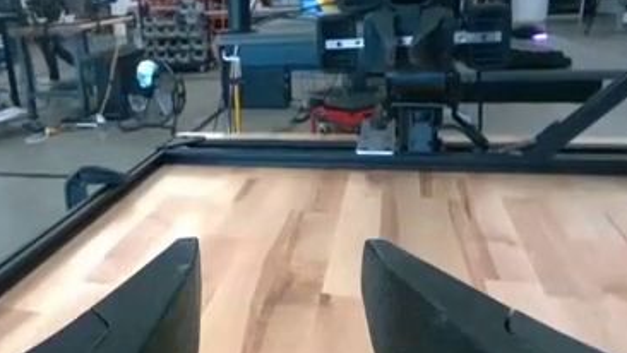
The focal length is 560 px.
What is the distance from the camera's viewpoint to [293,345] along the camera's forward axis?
326 mm

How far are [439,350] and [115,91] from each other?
353.3 centimetres

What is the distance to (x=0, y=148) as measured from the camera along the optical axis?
2.90 metres

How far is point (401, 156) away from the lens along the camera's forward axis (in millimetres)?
619

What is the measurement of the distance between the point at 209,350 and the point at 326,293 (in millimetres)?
87

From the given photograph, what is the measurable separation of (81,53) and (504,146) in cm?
320.8

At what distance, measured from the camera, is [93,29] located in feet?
11.07

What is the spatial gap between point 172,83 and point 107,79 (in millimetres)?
427

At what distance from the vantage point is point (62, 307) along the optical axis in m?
0.35

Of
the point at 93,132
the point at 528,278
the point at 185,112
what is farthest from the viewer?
the point at 185,112

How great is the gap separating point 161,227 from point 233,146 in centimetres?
18.8

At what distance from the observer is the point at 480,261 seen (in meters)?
0.41

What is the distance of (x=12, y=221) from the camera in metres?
2.12

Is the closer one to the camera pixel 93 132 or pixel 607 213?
pixel 607 213

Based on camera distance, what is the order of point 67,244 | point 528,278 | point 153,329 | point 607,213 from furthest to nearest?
point 607,213 > point 67,244 > point 528,278 > point 153,329

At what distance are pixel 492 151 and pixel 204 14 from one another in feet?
10.27

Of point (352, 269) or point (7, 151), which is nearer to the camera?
point (352, 269)

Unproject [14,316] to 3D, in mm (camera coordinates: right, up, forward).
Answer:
(-198, -93, 344)

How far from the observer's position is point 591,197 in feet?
1.62

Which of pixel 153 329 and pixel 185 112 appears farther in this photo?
pixel 185 112

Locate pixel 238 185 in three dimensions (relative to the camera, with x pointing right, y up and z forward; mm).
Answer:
(-71, -9, 518)

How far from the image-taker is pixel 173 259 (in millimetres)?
93

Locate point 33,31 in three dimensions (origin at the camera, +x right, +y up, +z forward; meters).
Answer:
(-1.772, 0.920, 3.281)
